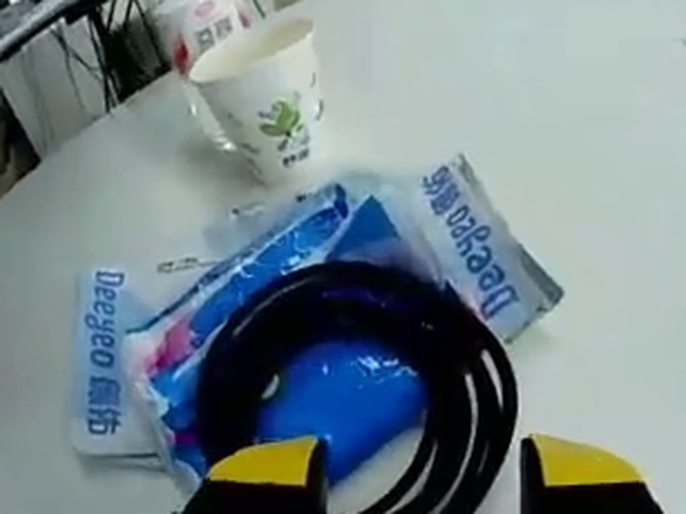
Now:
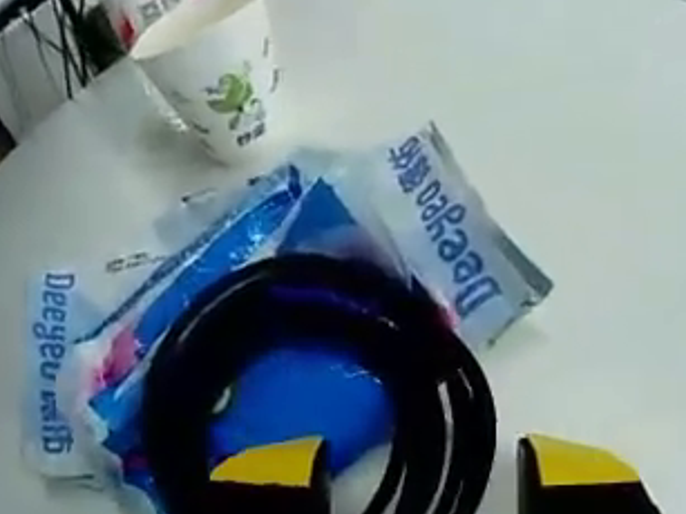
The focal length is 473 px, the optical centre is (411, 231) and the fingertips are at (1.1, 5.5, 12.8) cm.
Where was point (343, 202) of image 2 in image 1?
[389, 217]
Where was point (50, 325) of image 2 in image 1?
[101, 317]
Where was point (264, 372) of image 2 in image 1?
[312, 362]
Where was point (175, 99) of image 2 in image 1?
[228, 121]
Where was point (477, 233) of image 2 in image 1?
[500, 249]
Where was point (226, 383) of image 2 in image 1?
[275, 372]
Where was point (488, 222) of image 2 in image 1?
[510, 240]
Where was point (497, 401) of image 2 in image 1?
[519, 389]
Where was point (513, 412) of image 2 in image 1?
[527, 402]
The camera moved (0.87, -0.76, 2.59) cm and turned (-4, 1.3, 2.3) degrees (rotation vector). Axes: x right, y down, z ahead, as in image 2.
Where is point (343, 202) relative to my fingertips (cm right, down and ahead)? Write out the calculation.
In image 1: (389, 217)
Lens distortion: small
Without the rotation = (389, 217) rotated by (4, -1.3, -2.3) degrees = (377, 185)
Shift in x = 377 - 343 = 34 px
Pixels from centre = 377 - 411 = -34 px
Depth = (focal length * move right - pixels from centre * move ahead) / shift = (473 * 0.87 - (-34) * 2.59) / 34 = (411.51 - (-88.06)) / 34 = 499.57 / 34 = 14.7 cm
Right of the camera = (x - centre x) * depth / focal length = (343 - 411) * 14.7 / 473 = -2.1 cm
Down from the camera = (y - centre y) * depth / focal length = (202 - 231) * 14.7 / 473 = -0.9 cm
Offset = (right, down, depth) - fingertips = (-2.1, -0.9, 14.7) - (1.1, 5.5, 12.8) = (-3.2, -6.4, 1.9) cm
Would closing now pinch that exact spot? no
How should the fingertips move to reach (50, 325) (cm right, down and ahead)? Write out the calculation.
In image 1: (101, 317)
Lens distortion: too large to triangulate
Depth ~ 16.3 cm
Right of the camera ~ -16.2 cm
Down from the camera ~ 4.2 cm
Offset = (right, down, depth) - fingertips = (-16.2, 4.2, 16.3) - (1.1, 5.5, 12.8) = (-17.3, -1.3, 3.5) cm
Would closing now pinch that exact spot? no
